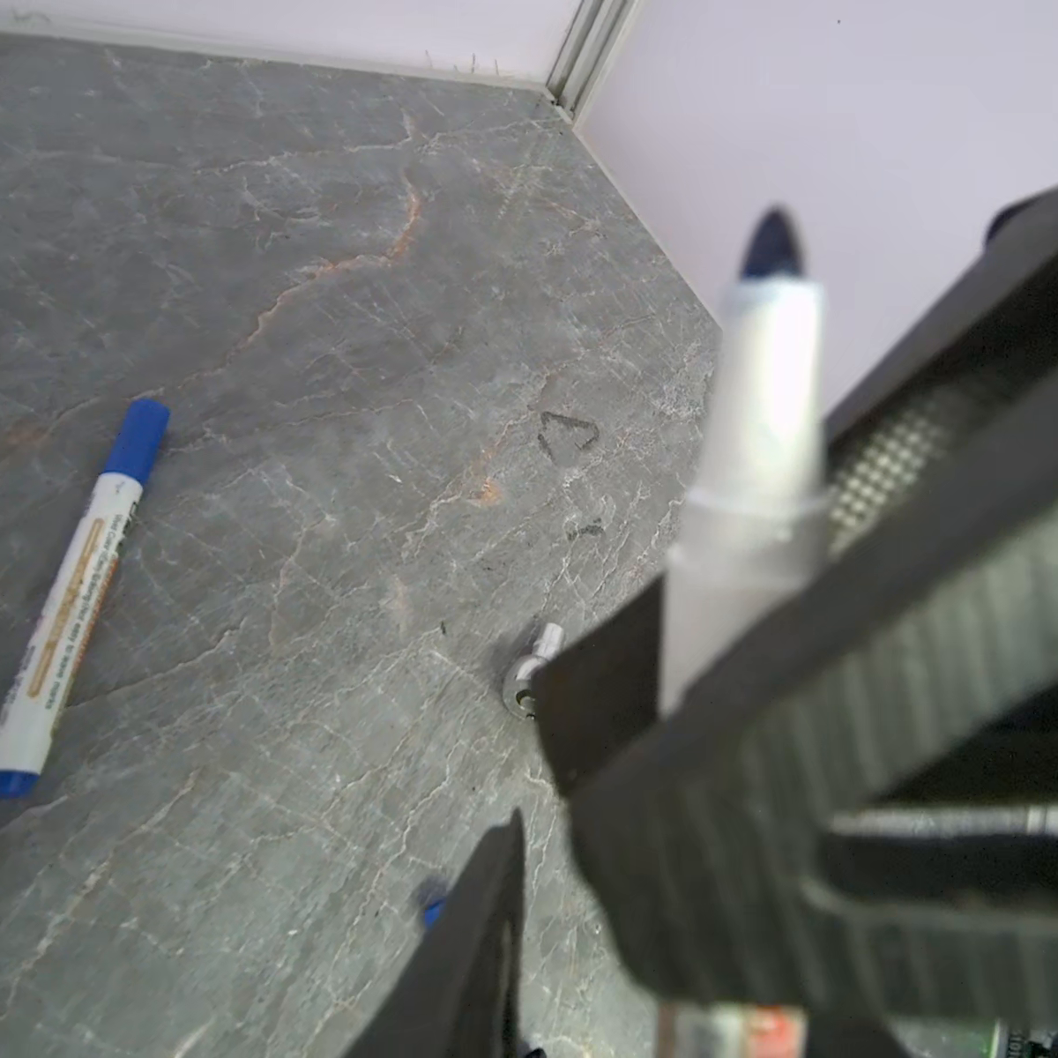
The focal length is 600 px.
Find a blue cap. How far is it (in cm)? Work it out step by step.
Location: (145, 416)
Endpoints: (125, 474), (152, 400)
Apparent size = √((152 − 125)² + (474 − 400)²) = 79 px
Actual size ≈ 3.1 cm
Depth = focal length × actual size ÷ apparent size = 600 × 3.1 ÷ 79 = 23.5 cm
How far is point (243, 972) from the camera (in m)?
0.188
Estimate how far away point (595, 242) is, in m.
0.487
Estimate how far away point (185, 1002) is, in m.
0.178
